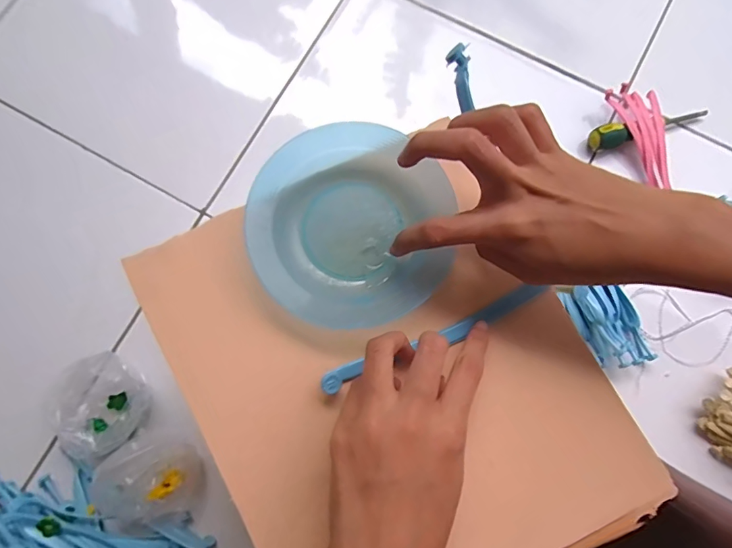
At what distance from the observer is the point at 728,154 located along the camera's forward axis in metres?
0.555

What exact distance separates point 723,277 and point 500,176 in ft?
0.372

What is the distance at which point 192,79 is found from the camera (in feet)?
2.445

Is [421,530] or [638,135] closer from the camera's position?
[421,530]

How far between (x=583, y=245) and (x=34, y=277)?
2.330 ft

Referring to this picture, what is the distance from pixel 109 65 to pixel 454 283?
2.176ft

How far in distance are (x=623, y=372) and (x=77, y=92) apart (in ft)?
2.668

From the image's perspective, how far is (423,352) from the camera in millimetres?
231

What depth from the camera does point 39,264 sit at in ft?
2.075

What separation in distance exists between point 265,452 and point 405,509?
102mm

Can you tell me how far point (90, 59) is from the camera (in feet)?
2.132

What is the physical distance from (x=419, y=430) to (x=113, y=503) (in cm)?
41.4

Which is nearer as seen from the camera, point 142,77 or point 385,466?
point 385,466

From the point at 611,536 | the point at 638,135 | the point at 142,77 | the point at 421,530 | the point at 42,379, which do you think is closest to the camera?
the point at 421,530

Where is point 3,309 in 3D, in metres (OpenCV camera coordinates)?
(-0.500, 0.049, 0.610)

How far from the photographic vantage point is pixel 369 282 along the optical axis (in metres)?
0.286

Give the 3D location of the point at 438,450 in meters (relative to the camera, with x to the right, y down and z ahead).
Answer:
(0.036, 0.087, 0.219)

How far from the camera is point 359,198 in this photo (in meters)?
0.295

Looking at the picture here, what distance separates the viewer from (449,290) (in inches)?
11.35

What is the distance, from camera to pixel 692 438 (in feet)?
1.641

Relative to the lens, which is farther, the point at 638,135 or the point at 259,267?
the point at 638,135

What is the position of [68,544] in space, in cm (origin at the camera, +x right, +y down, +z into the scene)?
(-29.3, 26.7, 43.7)

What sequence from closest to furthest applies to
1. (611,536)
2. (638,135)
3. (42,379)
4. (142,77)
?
1. (611,536)
2. (638,135)
3. (42,379)
4. (142,77)
